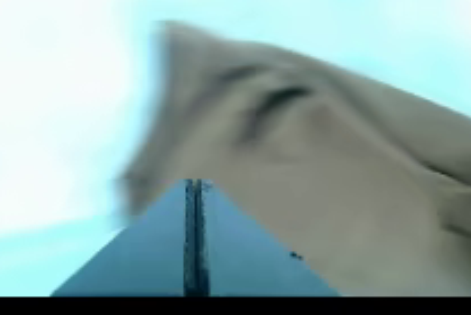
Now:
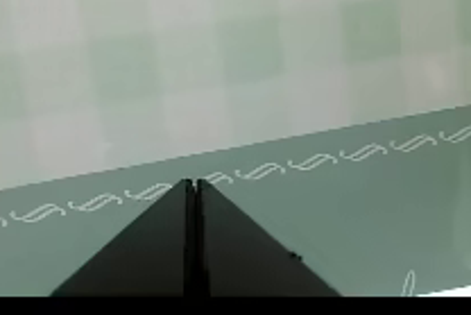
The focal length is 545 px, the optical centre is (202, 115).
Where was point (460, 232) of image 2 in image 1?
[356, 261]
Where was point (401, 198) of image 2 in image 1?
[309, 235]
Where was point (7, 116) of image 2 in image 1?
out of view
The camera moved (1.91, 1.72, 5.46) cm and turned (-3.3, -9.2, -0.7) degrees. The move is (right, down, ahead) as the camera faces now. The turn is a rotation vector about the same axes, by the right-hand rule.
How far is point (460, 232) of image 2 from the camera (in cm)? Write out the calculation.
Match in image 1: (356, 261)
Lens distortion: small
With the camera's turn undone = (356, 261) rotated by (3.3, 9.2, 0.7) degrees = (451, 238)
Disparity in x = 451 - 460 = -9 px, too small to triangulate
Depth by eye: about 36.9 cm
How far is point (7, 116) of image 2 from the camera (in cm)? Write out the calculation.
Match in image 1: out of view, so can't triangulate
Depth by eye: about 32.0 cm
